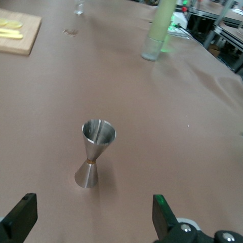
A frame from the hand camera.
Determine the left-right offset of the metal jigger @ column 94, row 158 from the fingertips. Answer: Left 0.4 in
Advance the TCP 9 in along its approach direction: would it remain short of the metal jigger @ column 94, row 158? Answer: No
